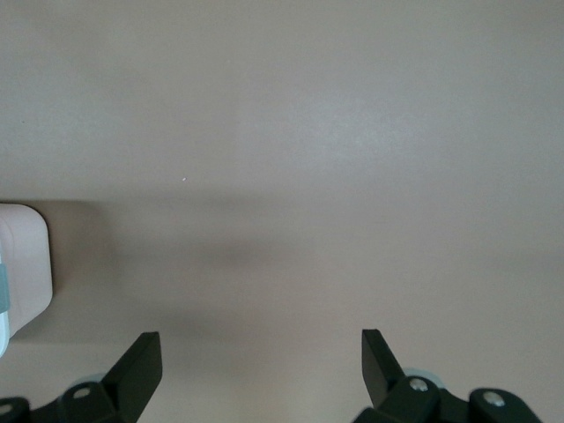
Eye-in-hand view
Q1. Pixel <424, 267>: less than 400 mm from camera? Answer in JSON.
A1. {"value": false}

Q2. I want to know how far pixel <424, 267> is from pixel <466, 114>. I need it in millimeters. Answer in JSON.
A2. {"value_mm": 258}

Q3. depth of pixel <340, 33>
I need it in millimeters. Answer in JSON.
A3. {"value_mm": 521}

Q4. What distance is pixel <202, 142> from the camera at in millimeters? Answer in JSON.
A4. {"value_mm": 552}

